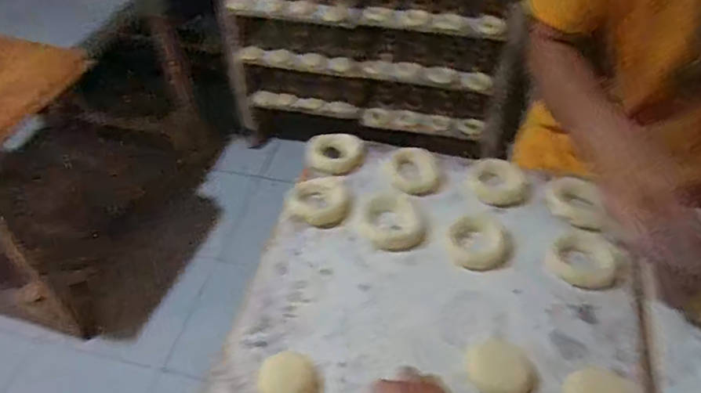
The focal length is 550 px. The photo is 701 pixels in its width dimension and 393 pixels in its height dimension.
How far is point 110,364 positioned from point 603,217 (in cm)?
144.4

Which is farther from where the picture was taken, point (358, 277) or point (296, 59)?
point (296, 59)

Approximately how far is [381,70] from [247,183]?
59.9 centimetres

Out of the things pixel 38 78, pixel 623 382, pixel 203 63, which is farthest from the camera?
pixel 203 63

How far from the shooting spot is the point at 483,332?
0.571m

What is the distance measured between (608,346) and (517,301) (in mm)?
98

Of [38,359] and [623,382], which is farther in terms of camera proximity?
[38,359]

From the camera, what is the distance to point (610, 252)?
61.6cm

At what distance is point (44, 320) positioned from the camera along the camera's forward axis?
1538 mm

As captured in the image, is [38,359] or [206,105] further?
[206,105]

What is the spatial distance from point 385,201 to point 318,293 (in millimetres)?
156

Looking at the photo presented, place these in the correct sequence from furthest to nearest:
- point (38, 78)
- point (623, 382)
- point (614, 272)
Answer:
point (38, 78) → point (614, 272) → point (623, 382)

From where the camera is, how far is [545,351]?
55.4 cm

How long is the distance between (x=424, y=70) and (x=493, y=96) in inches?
11.03

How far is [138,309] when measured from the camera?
5.390 ft

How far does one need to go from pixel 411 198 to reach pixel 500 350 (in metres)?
0.219

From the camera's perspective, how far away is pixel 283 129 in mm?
1994

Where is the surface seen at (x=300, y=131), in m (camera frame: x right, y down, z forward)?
(-0.182, -0.239, 1.994)

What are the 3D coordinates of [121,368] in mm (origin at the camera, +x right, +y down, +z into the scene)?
(-657, 495, 1572)

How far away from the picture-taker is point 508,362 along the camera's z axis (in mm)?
544

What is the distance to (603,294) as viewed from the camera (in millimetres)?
592

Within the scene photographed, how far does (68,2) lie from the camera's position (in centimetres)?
154.5

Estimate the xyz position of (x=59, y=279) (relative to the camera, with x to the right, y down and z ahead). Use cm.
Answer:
(-82.6, 23.5, 155.4)
